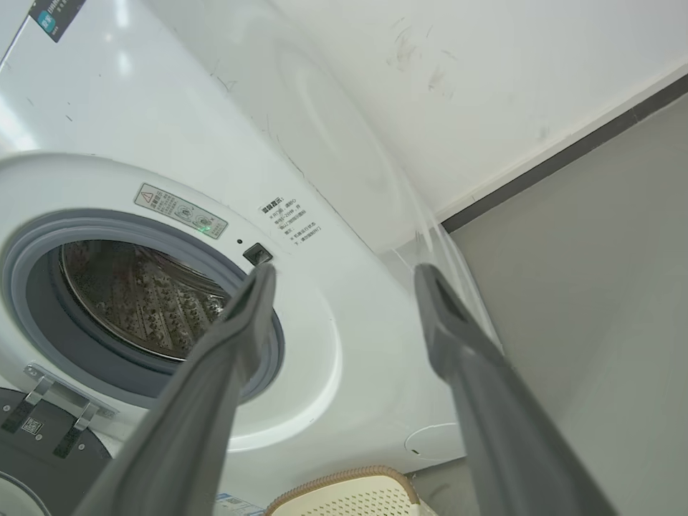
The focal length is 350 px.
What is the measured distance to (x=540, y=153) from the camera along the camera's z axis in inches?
33.36

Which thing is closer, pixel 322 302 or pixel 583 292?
pixel 322 302

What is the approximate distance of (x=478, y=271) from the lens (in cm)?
84.2

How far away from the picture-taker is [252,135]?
26.4 centimetres

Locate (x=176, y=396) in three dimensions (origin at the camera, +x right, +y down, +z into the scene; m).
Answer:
(-0.033, 0.027, 0.069)

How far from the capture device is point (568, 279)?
665 millimetres

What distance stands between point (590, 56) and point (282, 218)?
806mm

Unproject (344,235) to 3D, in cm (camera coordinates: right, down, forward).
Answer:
(0.0, -2.0, 31.3)

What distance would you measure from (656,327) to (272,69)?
0.628m

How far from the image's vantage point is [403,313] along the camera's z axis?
36.5 cm

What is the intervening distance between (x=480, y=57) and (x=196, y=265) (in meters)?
0.725

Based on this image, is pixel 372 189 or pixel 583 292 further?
pixel 583 292

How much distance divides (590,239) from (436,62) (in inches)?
18.94

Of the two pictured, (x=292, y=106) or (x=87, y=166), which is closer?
(x=87, y=166)

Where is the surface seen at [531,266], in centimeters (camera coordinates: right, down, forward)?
(39.1, 1.6, 74.5)

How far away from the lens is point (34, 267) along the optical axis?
15.51 inches

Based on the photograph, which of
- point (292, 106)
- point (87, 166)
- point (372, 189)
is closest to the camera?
point (87, 166)

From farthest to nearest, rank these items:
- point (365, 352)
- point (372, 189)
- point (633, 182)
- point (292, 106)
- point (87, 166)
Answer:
1. point (633, 182)
2. point (372, 189)
3. point (365, 352)
4. point (292, 106)
5. point (87, 166)

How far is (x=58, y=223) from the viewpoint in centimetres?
33.6

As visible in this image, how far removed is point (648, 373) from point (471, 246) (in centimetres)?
47.9

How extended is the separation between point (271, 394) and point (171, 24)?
43.4 centimetres

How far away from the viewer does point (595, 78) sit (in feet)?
2.466

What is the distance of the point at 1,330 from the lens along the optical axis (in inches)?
17.41
